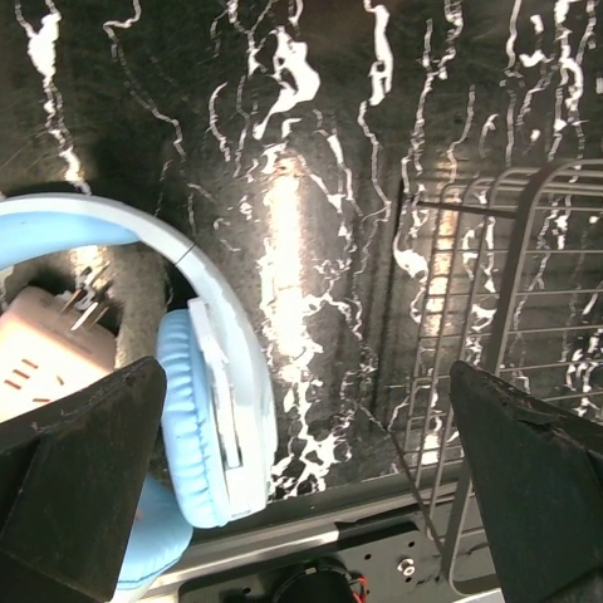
Moving straight along its axis, the tool tip reaches the level of the beige cube plug after 4.1 centimeters.
The sideways correction needed to align the end effector with the dish rack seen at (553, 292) is 17.6 centimeters to the right.
The lateral shift required before the jaws line up with the beige cube plug is 12.8 centimeters to the left.
Only counting the approach direction, the dish rack is forward of the fingertip plane by 16.0 centimeters.
